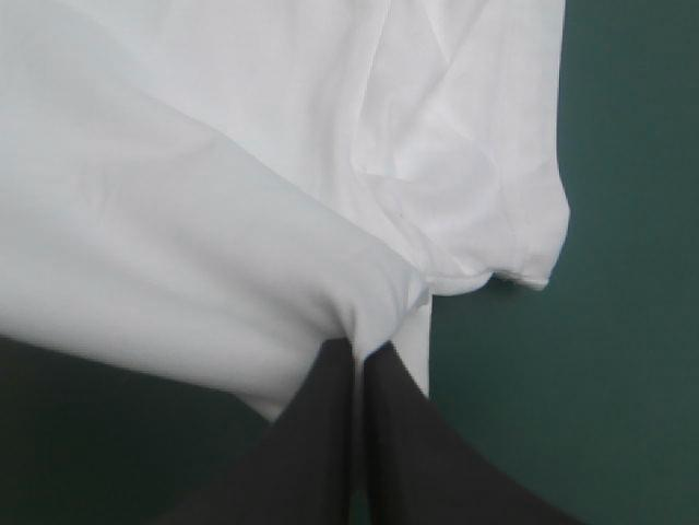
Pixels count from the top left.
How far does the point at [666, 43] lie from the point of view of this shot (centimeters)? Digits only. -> 23.1
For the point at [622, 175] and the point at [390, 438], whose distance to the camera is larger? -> point at [622, 175]
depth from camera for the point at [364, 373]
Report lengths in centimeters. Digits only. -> 10.5
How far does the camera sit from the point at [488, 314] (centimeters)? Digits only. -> 21.4
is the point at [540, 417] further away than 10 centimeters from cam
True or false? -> True.
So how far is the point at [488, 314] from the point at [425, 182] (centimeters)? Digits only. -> 6.0
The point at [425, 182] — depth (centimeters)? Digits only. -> 19.9
